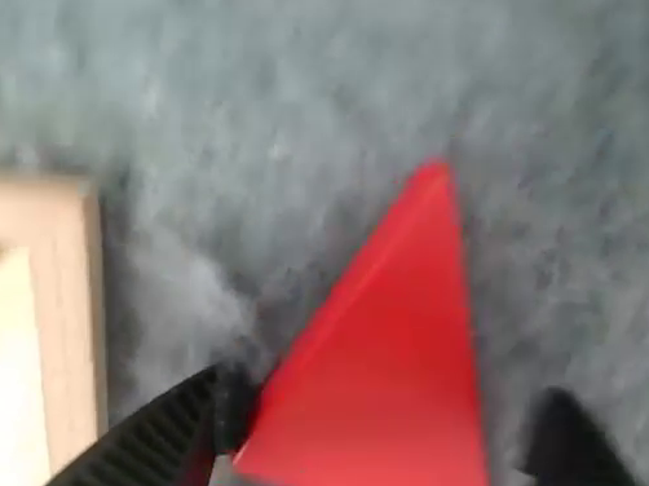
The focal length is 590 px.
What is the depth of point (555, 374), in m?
0.114
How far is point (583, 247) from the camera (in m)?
0.103
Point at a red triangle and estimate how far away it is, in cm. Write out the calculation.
Position in the image: (365, 428)
Edges: (268, 383), (474, 360)
Size in the image = sqrt((474 - 268)**2 + (383 - 360)**2) = 207 px
True size ~ 3.8 cm
Distance = focal length * true size / size in the image = 590 * 3.8 / 207 = 10.8 cm
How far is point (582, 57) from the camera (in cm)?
9.0
